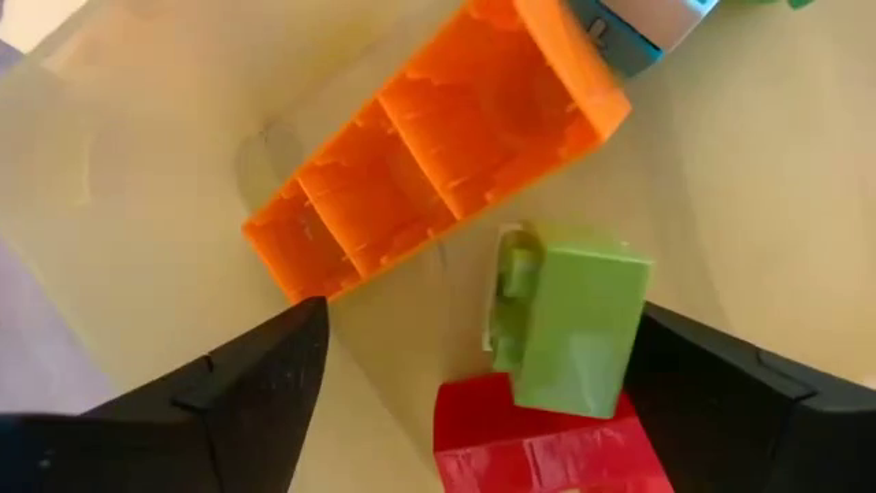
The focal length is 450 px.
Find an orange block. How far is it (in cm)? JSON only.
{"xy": [503, 103], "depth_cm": 9.6}
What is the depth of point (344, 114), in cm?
14.1
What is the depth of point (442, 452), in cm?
11.2
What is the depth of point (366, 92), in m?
0.14
